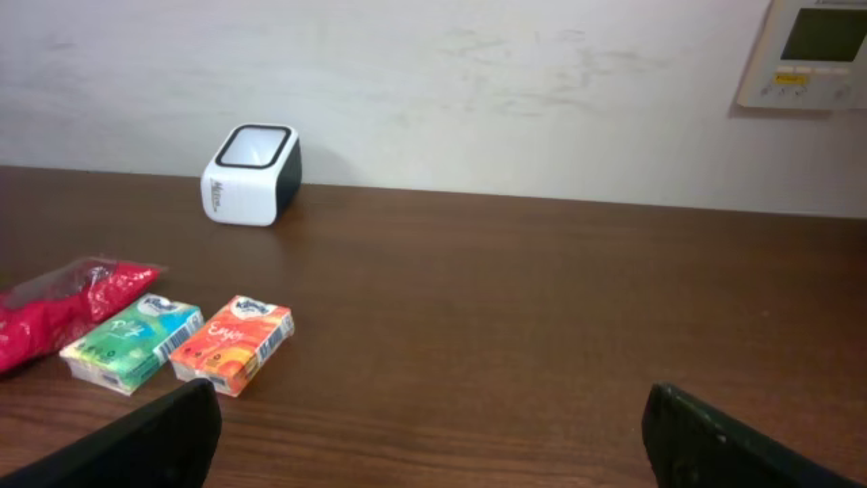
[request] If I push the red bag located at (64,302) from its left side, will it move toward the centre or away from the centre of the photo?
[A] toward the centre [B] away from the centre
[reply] [A] toward the centre
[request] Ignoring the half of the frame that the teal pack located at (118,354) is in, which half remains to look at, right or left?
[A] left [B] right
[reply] [B] right
